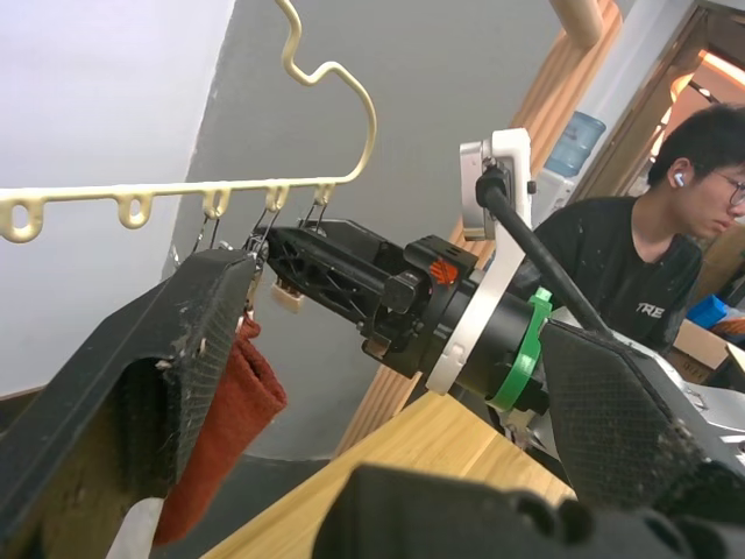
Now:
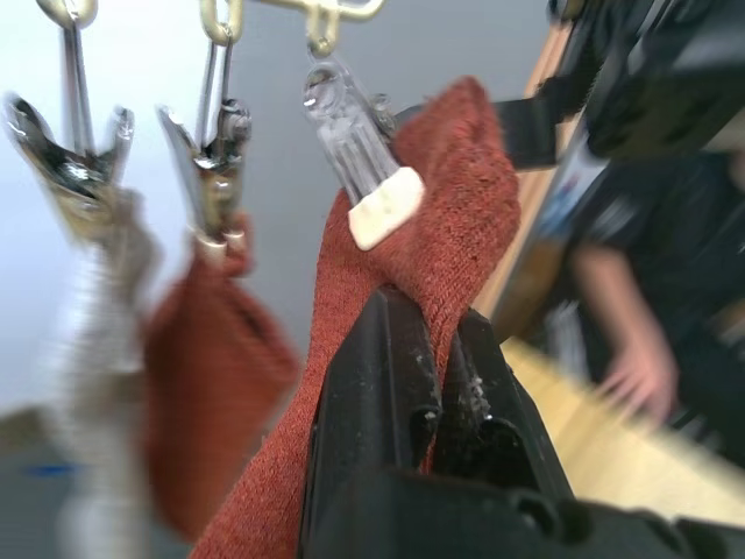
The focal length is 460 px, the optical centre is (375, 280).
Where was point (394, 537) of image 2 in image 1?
on the gripper
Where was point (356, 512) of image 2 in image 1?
on the gripper
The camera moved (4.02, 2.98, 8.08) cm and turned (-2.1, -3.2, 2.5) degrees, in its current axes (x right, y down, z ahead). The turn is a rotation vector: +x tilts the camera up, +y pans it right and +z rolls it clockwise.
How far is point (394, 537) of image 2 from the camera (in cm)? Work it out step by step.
In image 1: it moves with the camera, so can't triangulate
Depth: about 4.9 cm
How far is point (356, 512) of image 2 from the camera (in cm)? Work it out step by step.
In image 1: it moves with the camera, so can't triangulate
Depth: about 5.2 cm
